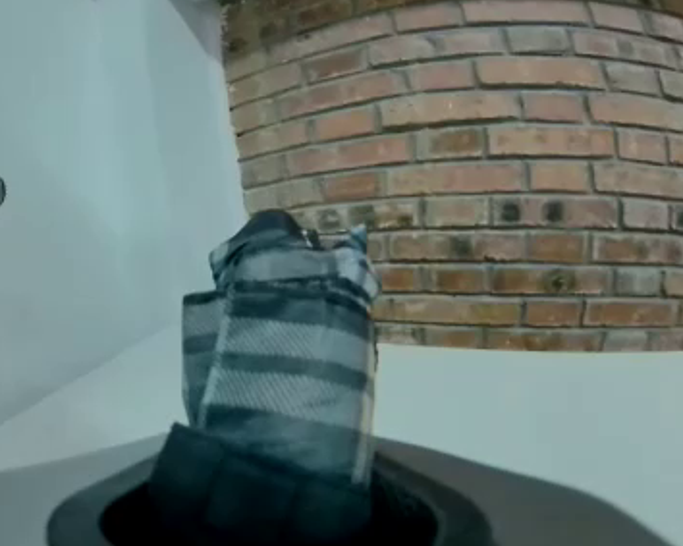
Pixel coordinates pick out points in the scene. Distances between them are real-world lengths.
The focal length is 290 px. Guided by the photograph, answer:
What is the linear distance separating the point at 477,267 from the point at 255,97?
547mm

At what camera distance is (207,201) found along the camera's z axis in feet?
1.685

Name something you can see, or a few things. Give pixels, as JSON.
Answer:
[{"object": "umbrella", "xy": [290, 346]}]

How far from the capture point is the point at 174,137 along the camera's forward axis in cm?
43.1

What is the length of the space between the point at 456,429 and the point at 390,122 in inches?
18.96

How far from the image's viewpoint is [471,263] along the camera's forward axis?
53.7cm

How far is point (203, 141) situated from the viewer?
50.2 centimetres

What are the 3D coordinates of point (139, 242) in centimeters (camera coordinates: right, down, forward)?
(-32.3, -5.5, 39.7)

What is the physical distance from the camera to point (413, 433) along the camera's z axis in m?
0.242

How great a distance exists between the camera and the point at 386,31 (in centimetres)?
46.2

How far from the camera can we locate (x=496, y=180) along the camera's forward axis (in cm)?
49.2

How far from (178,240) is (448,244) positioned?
0.482 meters

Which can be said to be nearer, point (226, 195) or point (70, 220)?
point (70, 220)

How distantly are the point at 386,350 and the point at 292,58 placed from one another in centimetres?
56.0

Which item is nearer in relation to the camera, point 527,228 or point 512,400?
point 512,400

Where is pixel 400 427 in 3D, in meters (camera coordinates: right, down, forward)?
(0.058, 0.137, 0.248)

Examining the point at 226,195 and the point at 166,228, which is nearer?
the point at 166,228

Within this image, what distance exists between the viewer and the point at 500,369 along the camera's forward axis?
32.2cm
